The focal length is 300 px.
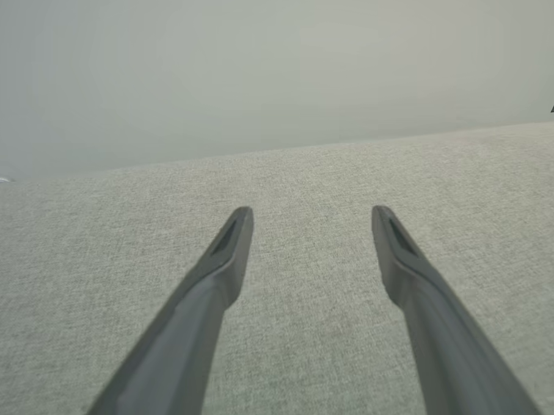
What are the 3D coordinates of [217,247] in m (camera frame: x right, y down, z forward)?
(-0.017, 0.011, 0.088)

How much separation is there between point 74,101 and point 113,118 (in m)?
0.058

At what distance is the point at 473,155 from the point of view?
0.277m

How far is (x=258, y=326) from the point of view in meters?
0.143

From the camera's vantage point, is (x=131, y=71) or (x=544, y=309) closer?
(x=544, y=309)

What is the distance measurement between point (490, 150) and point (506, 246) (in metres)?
0.163

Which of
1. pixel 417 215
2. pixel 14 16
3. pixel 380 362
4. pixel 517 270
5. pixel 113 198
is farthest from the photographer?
pixel 14 16

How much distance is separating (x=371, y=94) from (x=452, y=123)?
8.39 inches

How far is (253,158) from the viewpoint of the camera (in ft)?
0.992

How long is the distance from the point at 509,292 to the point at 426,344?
124mm

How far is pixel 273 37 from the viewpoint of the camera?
0.450 m

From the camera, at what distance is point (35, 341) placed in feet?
0.471

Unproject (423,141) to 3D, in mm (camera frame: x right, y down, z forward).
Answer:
(169, -76, 326)

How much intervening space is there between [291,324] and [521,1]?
2.259 feet

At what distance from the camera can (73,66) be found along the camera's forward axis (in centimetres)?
43.7

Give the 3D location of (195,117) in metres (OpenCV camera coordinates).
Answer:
(-0.137, -0.154, 0.509)

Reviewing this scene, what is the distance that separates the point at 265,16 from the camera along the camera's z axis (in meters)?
0.432

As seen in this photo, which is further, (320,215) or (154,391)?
(320,215)

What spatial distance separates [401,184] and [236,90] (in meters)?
0.354

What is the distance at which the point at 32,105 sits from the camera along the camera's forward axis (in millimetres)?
462

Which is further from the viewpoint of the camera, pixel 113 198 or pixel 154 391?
pixel 113 198

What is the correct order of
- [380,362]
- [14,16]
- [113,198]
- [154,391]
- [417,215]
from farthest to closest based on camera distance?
[14,16], [113,198], [417,215], [380,362], [154,391]

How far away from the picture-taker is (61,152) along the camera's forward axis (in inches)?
20.22
